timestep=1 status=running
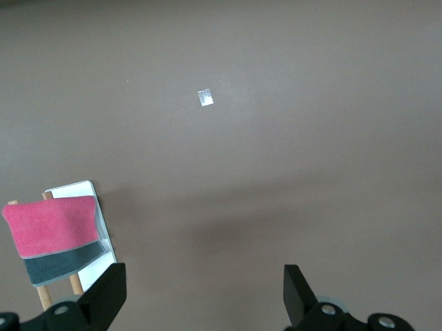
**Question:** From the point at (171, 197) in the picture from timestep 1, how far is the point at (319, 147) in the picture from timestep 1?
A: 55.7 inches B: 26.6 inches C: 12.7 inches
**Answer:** C

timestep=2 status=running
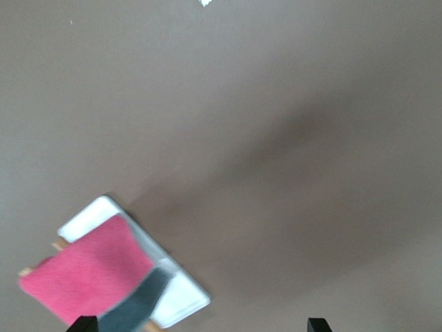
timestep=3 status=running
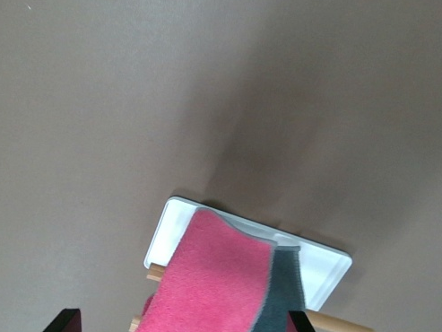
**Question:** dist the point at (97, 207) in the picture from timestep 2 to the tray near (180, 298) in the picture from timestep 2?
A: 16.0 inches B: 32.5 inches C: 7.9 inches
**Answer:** C

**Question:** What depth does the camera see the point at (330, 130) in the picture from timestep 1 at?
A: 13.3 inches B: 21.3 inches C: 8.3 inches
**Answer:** B

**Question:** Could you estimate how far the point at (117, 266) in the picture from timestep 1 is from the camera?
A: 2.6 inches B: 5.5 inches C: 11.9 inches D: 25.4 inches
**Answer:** B

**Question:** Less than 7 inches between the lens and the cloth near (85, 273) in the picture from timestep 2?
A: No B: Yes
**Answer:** A

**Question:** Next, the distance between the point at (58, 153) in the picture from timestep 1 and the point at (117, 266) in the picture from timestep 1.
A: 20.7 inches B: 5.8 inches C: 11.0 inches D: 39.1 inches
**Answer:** A

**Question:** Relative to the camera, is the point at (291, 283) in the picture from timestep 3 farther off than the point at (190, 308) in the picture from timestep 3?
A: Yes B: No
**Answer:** A

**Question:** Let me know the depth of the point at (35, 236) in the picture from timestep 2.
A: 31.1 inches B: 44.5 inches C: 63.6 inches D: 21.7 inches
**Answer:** D

